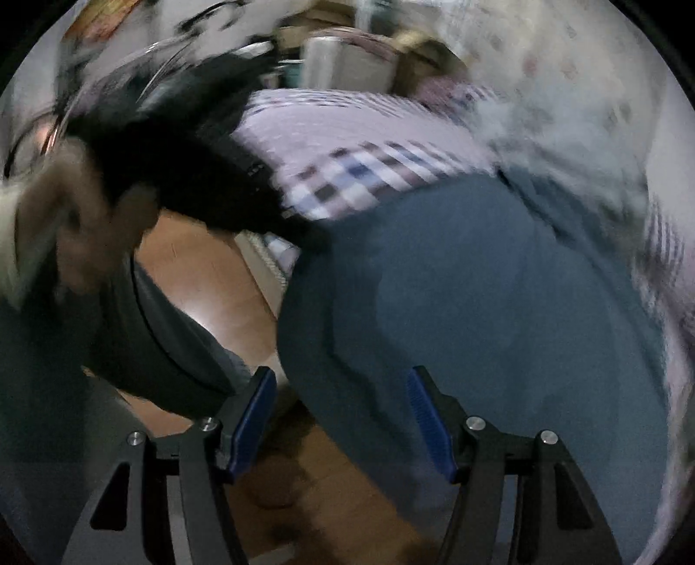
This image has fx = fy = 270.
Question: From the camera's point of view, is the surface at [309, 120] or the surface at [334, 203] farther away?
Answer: The surface at [309, 120].

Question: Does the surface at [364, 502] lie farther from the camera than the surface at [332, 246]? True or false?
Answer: True.

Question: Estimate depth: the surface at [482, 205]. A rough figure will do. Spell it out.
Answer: Twenty-six centimetres.

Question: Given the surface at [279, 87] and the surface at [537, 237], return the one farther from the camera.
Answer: The surface at [279, 87].

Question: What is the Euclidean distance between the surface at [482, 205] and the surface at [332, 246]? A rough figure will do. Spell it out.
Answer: Eighteen centimetres.

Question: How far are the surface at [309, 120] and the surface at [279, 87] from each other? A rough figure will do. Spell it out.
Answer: One hundred forty centimetres.

